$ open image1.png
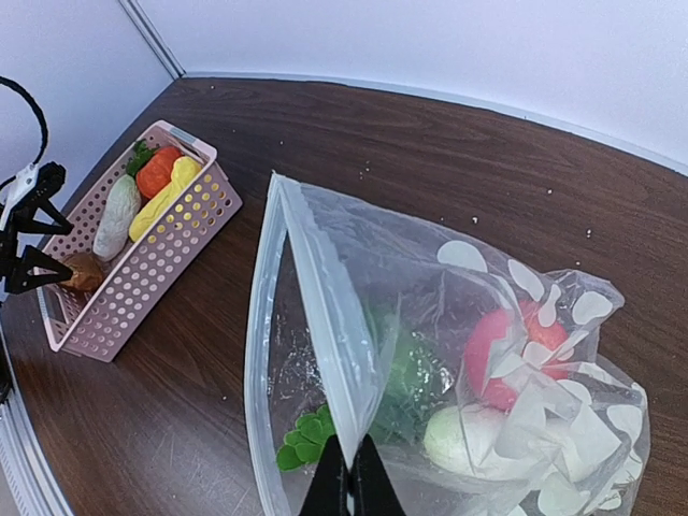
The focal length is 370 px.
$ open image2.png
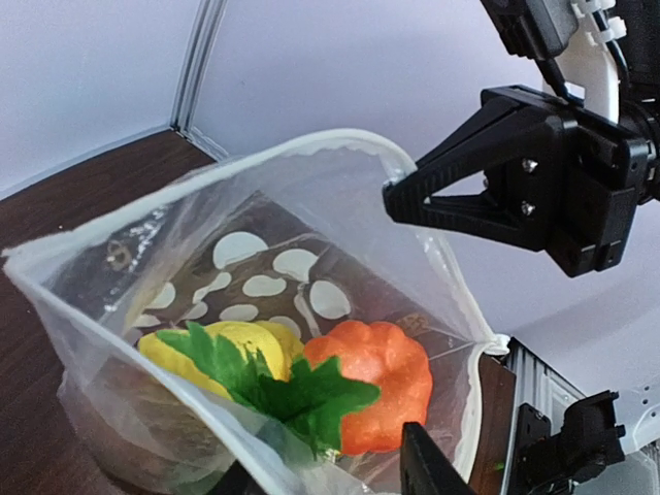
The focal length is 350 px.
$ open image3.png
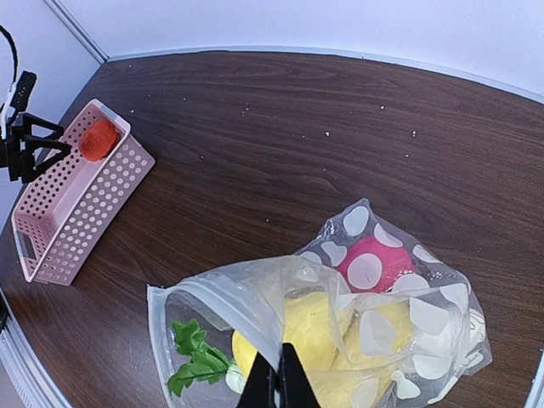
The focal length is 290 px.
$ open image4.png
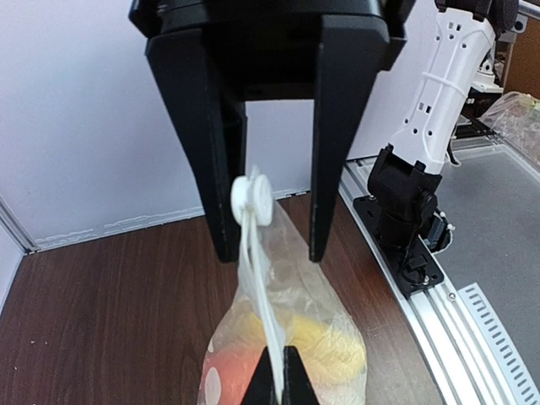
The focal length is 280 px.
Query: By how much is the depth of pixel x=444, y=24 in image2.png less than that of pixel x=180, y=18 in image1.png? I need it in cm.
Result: 24.3 cm
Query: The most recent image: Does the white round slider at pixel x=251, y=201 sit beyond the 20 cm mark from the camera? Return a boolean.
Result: False
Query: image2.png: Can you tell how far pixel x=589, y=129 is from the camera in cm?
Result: 10.9 cm
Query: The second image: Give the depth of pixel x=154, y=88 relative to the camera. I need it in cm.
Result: 46.1 cm
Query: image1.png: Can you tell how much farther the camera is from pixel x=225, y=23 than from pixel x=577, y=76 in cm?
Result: 23.2 cm
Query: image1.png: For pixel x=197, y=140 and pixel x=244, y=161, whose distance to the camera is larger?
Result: Pixel x=244, y=161
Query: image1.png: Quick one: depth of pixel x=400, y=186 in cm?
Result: 37.7 cm
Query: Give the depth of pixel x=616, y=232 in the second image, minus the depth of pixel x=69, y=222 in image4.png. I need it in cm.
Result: -39.4 cm
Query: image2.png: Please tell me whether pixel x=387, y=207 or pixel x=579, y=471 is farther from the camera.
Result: Pixel x=579, y=471
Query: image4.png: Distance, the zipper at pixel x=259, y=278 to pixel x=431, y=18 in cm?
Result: 56.0 cm
